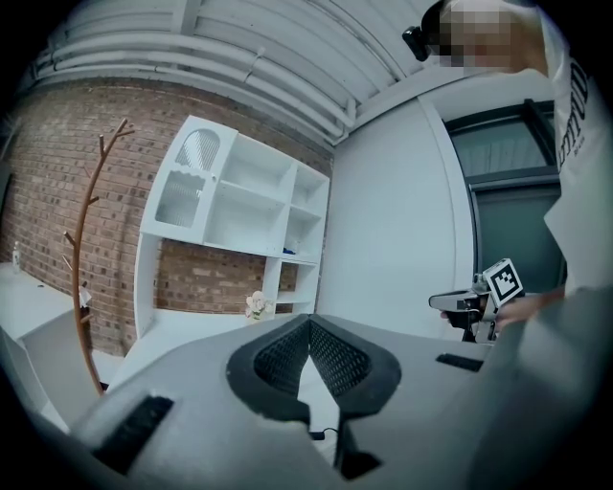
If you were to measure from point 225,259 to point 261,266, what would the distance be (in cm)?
26.7

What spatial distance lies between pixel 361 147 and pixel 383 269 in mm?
1197

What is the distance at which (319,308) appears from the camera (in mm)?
1315

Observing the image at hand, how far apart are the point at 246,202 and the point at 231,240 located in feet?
0.867

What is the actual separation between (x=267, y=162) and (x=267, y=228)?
464 millimetres

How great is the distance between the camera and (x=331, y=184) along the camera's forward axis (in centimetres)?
152.3

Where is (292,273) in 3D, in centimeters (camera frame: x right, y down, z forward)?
(-10.3, 24.3, 119.0)

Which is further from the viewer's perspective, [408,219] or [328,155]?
[328,155]

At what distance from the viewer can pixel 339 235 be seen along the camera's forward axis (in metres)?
1.301

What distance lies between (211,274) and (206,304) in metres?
0.212

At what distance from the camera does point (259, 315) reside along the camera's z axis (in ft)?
2.377

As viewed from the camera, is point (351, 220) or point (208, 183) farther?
point (351, 220)

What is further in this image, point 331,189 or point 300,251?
point 331,189

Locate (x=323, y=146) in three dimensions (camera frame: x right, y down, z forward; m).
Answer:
(0.211, -1.126, 1.482)

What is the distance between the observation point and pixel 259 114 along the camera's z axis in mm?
1043

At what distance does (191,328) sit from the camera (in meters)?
0.641

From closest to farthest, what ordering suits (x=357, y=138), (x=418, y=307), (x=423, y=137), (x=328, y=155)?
(x=418, y=307) → (x=423, y=137) → (x=357, y=138) → (x=328, y=155)

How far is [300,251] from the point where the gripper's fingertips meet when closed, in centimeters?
82.0

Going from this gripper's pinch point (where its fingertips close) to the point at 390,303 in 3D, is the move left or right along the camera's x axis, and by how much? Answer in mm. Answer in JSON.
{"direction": "right", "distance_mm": 539}

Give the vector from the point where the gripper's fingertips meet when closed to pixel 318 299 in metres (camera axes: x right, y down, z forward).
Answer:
(0.123, 0.483, 1.245)

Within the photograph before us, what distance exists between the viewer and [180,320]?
0.646m

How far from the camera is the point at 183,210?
52.5 cm

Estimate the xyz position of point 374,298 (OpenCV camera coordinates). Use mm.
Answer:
(483, 374, 910)

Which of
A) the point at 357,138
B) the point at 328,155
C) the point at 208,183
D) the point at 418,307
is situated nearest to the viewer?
the point at 208,183

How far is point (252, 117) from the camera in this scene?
1.007 m

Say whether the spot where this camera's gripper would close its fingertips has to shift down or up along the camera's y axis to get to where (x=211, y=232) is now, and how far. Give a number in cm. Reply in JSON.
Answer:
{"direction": "up", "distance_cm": 12.8}

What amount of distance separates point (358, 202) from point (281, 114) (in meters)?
1.135
